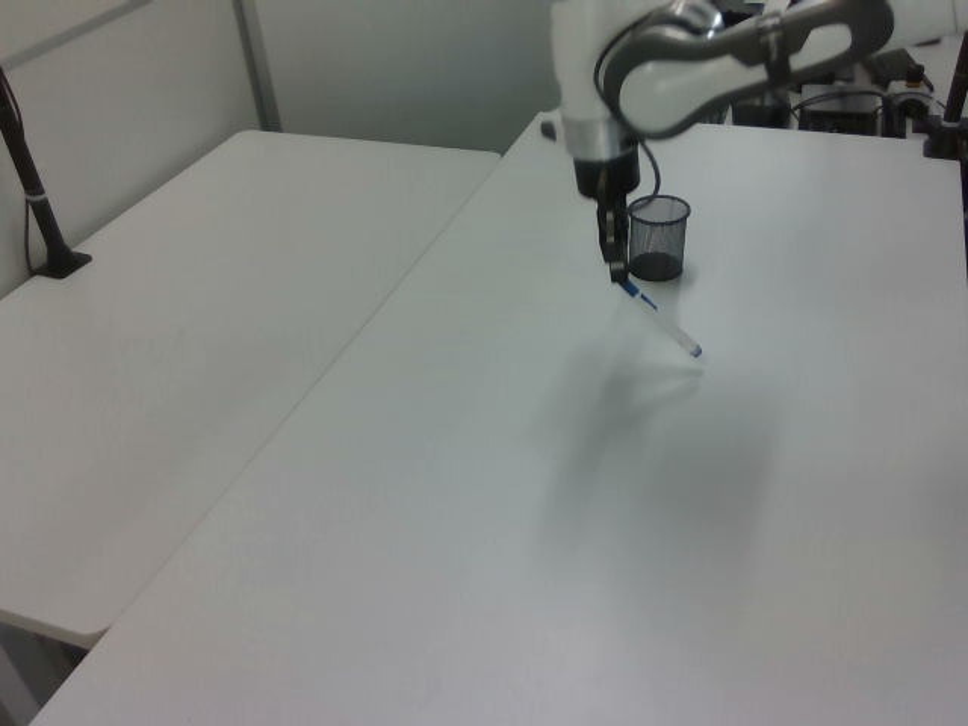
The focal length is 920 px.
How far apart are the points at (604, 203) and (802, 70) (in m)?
0.28
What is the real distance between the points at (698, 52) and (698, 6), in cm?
11.8
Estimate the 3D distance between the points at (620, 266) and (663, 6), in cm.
31.4
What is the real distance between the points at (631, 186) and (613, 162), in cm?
3.9
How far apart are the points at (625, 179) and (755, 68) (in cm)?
23.1
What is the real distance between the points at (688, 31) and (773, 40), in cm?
9.3
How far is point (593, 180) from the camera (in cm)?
104.4
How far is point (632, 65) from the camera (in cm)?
86.1
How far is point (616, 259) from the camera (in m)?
1.10
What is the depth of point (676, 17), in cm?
90.2
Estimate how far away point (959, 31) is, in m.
0.83
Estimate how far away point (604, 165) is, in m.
1.05
